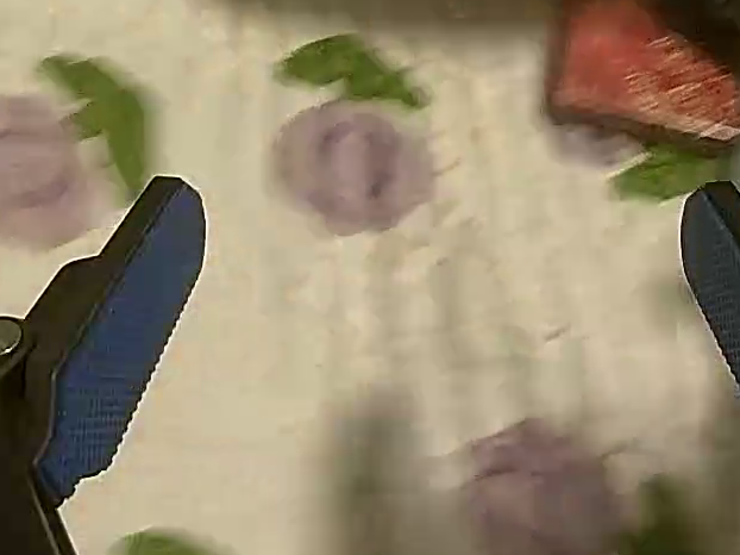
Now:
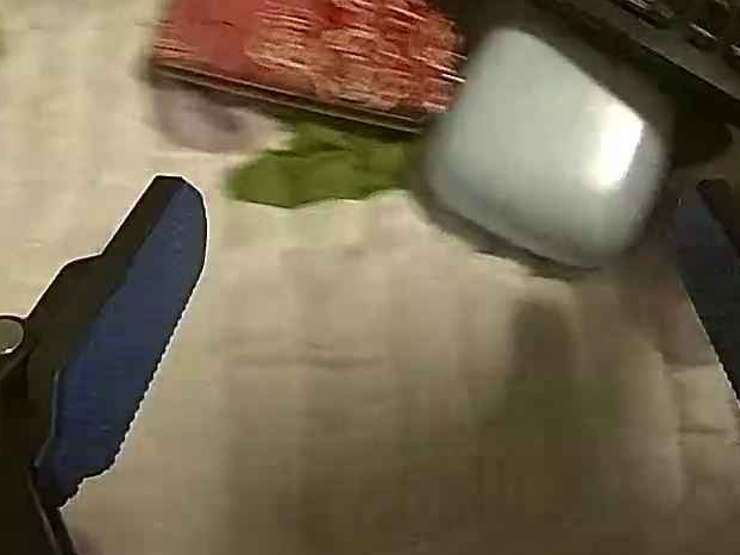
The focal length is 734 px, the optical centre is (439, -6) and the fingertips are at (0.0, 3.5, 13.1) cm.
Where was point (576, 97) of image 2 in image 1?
out of view
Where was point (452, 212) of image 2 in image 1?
out of view
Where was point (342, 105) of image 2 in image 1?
[683, 135]
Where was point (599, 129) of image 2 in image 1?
out of view
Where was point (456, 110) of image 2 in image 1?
out of view
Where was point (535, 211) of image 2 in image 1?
out of view
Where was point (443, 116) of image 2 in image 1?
out of view
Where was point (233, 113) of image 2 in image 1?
[612, 141]
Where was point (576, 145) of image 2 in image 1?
out of view
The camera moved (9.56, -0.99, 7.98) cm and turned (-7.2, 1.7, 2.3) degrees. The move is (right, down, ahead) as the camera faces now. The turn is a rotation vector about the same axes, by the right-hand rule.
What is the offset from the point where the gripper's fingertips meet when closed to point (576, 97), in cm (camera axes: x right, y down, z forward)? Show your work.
Match in image 1: out of view, so can't triangulate
Depth ≈ 15.2 cm
Right of the camera = (x − centre x) × depth / focal length = (576 − 439) × 15.2 / 734 = 2.8 cm
Down from the camera = (y − centre y) × depth / focal length = (97 − (-6)) × 15.2 / 734 = 2.1 cm
Offset = (right, down, depth) − fingertips = (2.8, 2.1, 15.2) − (0.0, 3.5, 13.1) = (2.8, -1.4, 2.1) cm
Would the fingertips close on that exact spot? no
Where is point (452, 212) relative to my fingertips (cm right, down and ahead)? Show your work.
Match in image 1: out of view, so can't triangulate
Depth ≈ 14.8 cm
Right of the camera = (x − centre x) × depth / focal length = (452 − 439) × 14.8 / 734 = 0.3 cm
Down from the camera = (y − centre y) × depth / focal length = (212 − (-6)) × 14.8 / 734 = 4.4 cm
Offset = (right, down, depth) − fingertips = (0.3, 4.4, 14.8) − (0.0, 3.5, 13.1) = (0.3, 0.9, 1.7) cm
Would the fingertips close on that exact spot? maybe
